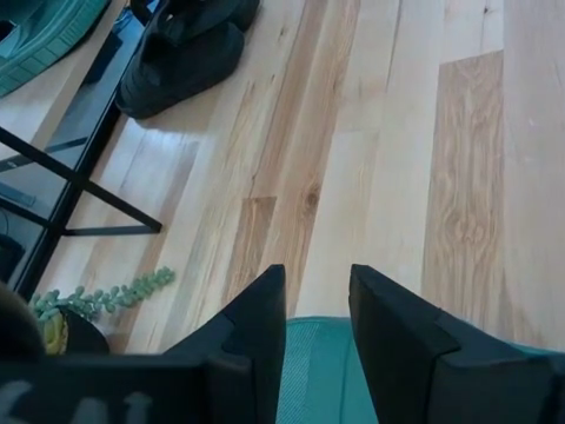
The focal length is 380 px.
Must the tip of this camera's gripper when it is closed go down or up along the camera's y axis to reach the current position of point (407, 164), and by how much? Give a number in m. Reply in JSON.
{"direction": "up", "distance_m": 0.056}

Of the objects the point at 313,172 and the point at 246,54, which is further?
the point at 246,54

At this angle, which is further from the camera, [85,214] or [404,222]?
[85,214]

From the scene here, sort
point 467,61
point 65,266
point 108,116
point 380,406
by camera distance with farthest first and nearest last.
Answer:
point 108,116, point 65,266, point 467,61, point 380,406

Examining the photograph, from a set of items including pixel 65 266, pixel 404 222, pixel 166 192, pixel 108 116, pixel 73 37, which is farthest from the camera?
pixel 108 116

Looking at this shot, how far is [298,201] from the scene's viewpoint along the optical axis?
32.8cm

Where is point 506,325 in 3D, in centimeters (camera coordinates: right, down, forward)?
(12.3, 6.2, 20.6)

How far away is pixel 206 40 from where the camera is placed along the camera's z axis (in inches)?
19.87

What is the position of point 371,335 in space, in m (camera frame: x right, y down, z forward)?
(0.020, 0.028, 0.086)

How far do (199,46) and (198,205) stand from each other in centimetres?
24.2

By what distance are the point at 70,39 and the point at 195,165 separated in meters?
0.17

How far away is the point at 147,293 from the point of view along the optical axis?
1.224ft

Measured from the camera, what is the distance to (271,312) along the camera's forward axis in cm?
7.6

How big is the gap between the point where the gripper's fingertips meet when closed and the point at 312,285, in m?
0.18

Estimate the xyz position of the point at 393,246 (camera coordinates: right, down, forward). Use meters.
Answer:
(0.077, 0.024, 0.263)

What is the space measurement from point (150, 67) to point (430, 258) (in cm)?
46.6

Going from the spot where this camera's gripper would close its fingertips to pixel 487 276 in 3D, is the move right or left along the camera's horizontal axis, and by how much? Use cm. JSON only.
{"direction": "right", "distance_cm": 11.0}

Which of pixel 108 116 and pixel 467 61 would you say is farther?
pixel 108 116

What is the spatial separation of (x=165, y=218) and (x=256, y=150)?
0.13m

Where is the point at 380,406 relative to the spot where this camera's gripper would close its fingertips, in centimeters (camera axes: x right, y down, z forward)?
(1.1, 2.2, -2.7)

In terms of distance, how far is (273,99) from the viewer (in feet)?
1.36

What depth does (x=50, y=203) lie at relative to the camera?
1.838 feet

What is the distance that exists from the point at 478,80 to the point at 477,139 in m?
0.05

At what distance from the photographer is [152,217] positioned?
43.4 centimetres

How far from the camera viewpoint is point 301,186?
333 millimetres

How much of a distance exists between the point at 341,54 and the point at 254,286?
0.35 metres

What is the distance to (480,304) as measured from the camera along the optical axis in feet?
0.71
